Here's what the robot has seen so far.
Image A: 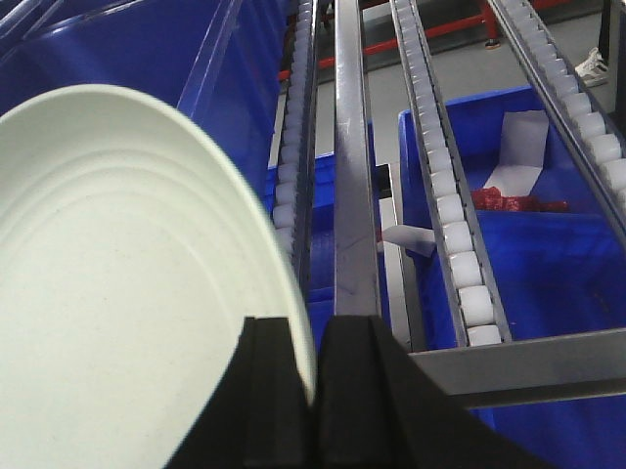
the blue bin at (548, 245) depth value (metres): 0.78
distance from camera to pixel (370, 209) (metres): 0.45
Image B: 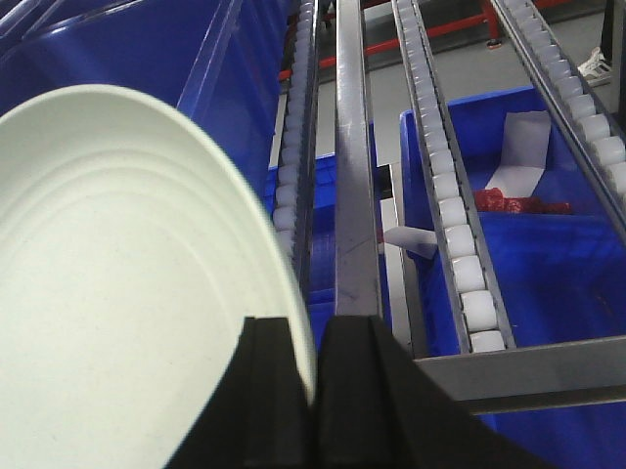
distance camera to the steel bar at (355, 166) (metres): 0.50
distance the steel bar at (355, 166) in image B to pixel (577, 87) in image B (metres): 0.25
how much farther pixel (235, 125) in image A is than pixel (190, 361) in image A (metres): 0.33
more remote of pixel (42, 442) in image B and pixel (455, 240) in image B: pixel (455, 240) in image B
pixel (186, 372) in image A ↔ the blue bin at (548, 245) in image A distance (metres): 0.75
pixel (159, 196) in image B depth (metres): 0.16
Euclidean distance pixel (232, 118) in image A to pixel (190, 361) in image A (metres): 0.35
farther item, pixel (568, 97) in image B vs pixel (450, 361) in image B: pixel (568, 97) in image B
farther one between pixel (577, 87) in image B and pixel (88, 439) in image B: pixel (577, 87) in image B
